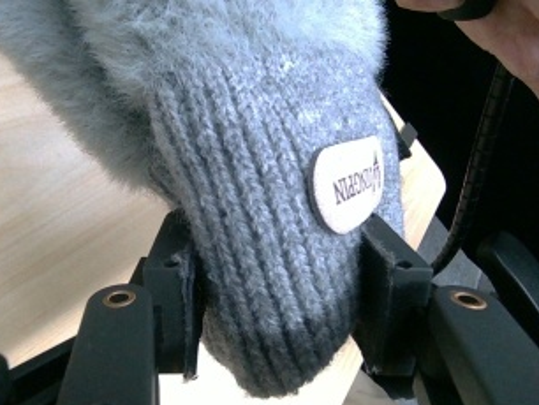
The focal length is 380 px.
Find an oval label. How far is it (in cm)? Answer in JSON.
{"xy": [347, 184], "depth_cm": 8.2}
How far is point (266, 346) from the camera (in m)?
0.079
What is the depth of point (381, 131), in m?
0.092
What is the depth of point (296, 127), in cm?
7.7
